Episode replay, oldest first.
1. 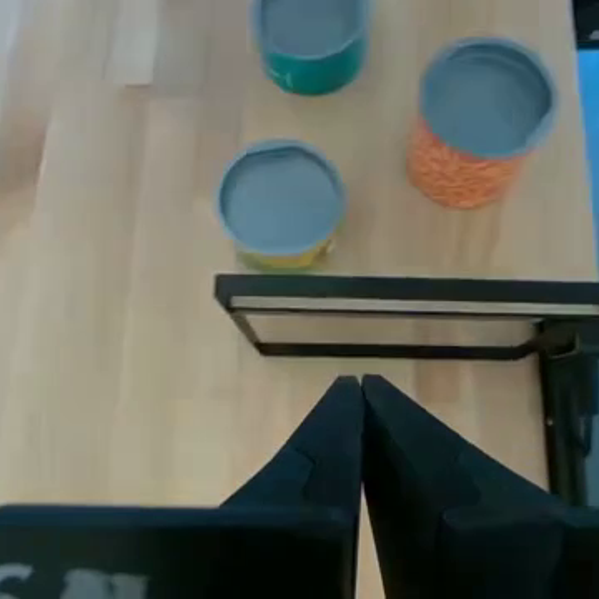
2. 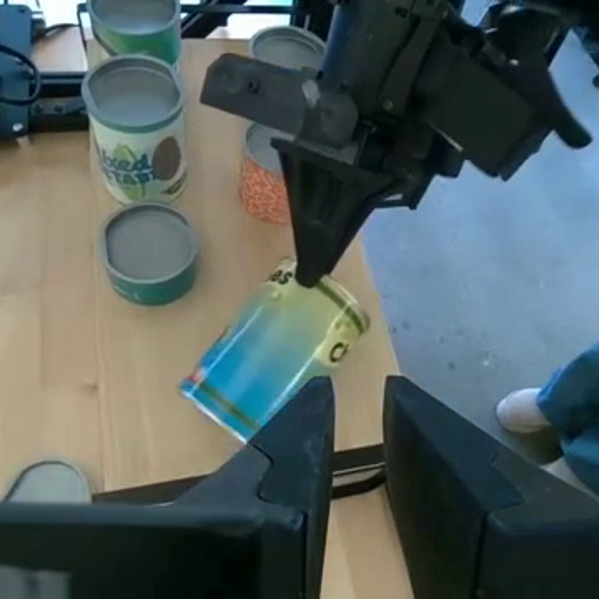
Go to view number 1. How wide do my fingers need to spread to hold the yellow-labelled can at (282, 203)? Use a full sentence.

The real-world width of the yellow-labelled can at (282, 203) is close to 6.4 centimeters.

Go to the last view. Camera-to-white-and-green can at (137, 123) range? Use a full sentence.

The photo places the white-and-green can at (137, 123) at a depth of 33.5 centimeters.

